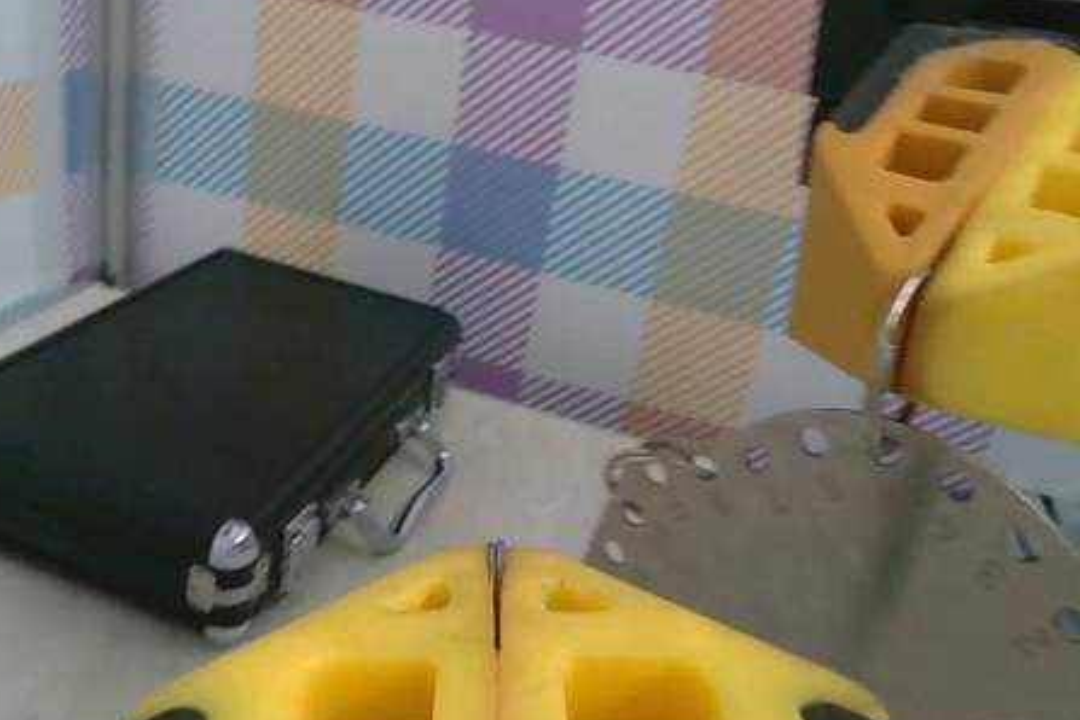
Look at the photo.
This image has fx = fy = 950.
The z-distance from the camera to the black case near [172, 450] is 19 inches.
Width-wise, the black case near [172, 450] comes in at 12 inches.
